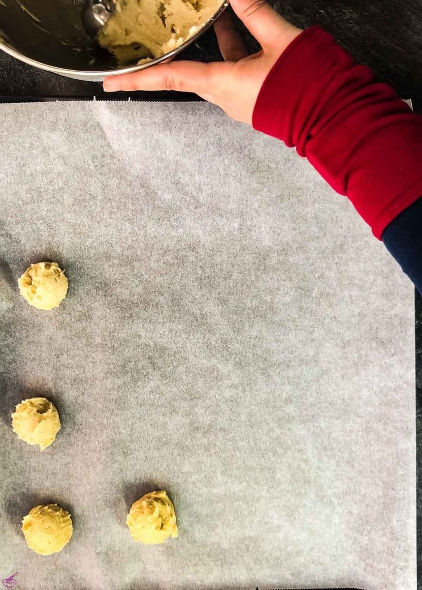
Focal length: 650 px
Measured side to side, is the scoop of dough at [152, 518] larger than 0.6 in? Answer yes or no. yes
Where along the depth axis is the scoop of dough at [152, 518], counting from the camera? 18.2 in
